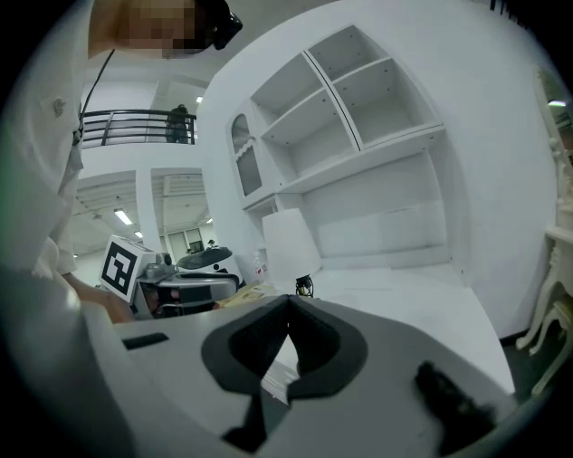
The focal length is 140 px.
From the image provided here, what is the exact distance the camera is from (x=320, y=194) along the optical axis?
0.763 meters

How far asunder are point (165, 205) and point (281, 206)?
394.7cm

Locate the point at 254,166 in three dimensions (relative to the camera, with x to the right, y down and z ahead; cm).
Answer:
(-17.2, -34.0, 69.2)

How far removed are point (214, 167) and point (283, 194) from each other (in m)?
1.385

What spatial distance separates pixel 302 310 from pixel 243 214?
4.200 feet

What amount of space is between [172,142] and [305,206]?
271.2cm

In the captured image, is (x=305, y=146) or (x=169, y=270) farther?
(x=305, y=146)

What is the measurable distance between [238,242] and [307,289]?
1.194m

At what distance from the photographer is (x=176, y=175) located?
1957 mm

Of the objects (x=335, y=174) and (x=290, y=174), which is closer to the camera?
(x=335, y=174)

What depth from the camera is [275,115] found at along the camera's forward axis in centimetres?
78.1

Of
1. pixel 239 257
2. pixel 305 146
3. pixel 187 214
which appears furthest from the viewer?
pixel 187 214

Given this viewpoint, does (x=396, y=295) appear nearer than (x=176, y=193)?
Yes

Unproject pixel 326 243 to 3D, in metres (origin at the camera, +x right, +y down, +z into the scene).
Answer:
(0.241, 0.091, 0.809)

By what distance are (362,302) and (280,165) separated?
0.757 metres

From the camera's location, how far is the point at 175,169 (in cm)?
168.4

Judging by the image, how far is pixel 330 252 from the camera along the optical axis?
80.0 cm

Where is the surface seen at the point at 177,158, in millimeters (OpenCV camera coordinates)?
(-1700, -1094, 1669)

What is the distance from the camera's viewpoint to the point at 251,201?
758 mm

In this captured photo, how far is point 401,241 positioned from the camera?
0.541 m

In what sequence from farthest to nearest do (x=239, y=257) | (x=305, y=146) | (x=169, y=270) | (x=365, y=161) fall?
(x=239, y=257)
(x=305, y=146)
(x=365, y=161)
(x=169, y=270)

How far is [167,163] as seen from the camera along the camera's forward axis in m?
1.557

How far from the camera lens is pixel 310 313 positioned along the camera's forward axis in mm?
79
